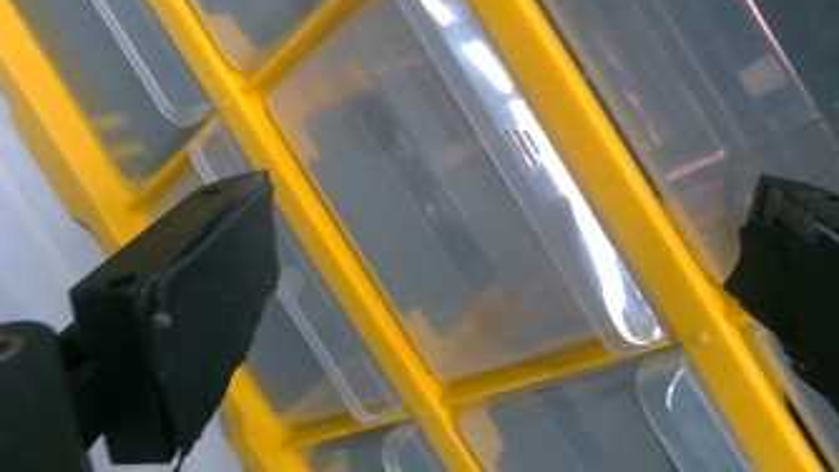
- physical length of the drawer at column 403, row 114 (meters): 0.110
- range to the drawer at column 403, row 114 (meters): 0.156
